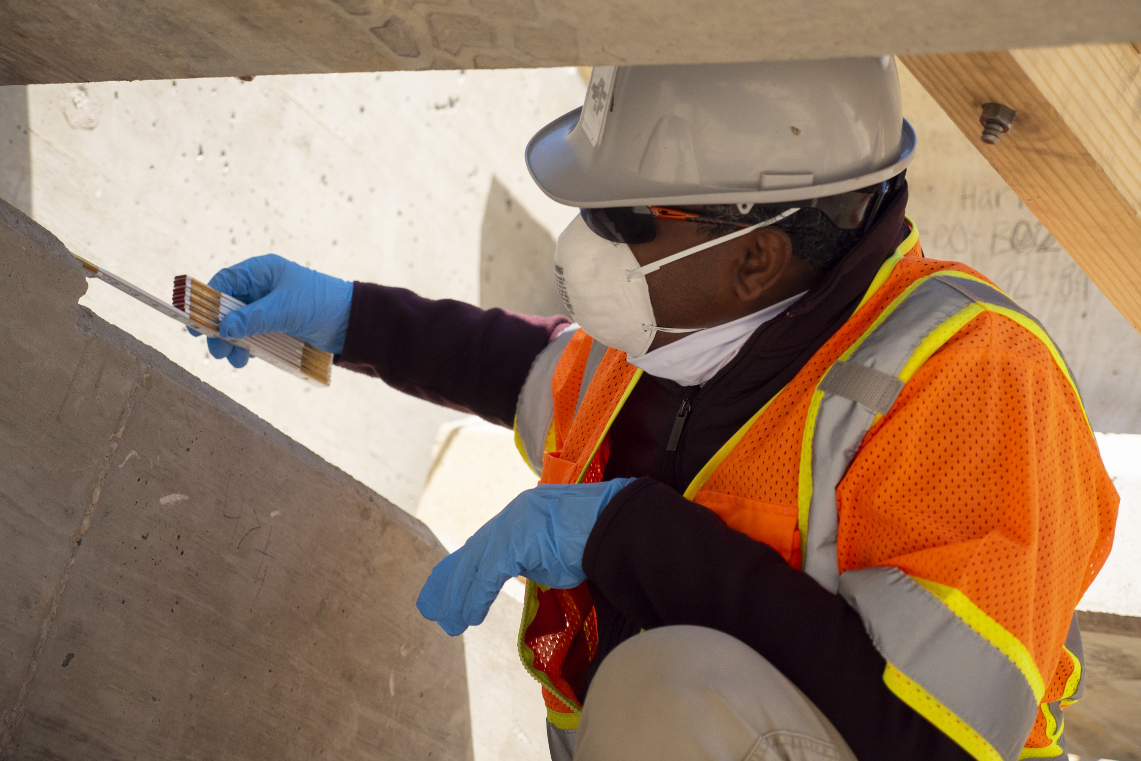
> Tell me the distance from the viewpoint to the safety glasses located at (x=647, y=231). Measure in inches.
35.6 inches
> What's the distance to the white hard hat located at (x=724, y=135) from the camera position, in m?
0.868 meters
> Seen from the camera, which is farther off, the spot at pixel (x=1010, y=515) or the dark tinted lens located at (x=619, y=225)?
the dark tinted lens located at (x=619, y=225)
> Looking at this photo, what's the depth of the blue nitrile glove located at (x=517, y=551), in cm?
89.2 centimeters
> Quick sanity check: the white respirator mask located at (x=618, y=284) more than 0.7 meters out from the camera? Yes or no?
yes
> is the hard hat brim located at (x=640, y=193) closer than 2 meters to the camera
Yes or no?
yes
